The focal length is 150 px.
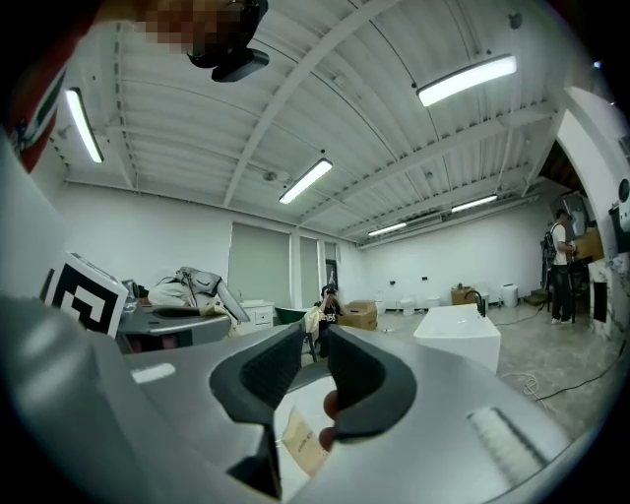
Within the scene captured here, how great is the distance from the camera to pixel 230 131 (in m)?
1.36

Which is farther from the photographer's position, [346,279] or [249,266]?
[346,279]

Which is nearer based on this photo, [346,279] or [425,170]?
[425,170]

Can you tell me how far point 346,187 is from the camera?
267.3 cm

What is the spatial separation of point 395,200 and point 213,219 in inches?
157.45

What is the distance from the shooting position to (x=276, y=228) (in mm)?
3663

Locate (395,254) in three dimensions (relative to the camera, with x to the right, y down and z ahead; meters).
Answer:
(2.693, 0.014, 4.544)

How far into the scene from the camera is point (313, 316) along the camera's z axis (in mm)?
1600

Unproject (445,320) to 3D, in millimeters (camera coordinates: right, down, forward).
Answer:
(1489, 750, 1268)

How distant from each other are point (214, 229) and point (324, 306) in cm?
255.5

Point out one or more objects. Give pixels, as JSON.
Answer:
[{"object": "white basin block", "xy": [457, 336]}]

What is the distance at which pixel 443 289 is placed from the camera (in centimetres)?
341.3

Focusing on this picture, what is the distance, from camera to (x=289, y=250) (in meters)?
3.90

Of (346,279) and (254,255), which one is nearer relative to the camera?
(254,255)

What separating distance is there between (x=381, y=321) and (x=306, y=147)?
4.20 meters

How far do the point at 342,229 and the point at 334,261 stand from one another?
3.532 ft

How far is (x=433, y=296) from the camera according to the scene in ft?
11.83

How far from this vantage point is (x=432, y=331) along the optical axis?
109.3 centimetres
